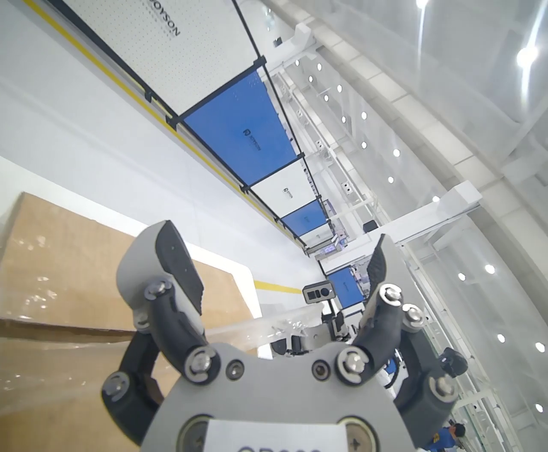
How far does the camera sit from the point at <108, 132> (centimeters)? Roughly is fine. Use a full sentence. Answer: The point at <108, 132> appears at a camera distance of 129 centimeters.
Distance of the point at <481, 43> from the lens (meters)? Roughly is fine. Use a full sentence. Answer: From where the picture was taken, the point at <481, 43> is about 4.03 meters away.
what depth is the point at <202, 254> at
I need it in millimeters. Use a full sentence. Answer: The range from the camera to the point at <202, 254> is 618 millimeters.
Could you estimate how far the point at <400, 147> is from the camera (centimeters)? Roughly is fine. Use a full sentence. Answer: The point at <400, 147> has a depth from the camera of 770 centimeters.
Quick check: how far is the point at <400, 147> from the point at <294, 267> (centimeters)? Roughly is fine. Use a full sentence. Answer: The actual distance between the point at <400, 147> and the point at <294, 267> is close to 677 centimeters.
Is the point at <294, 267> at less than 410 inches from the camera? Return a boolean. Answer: True
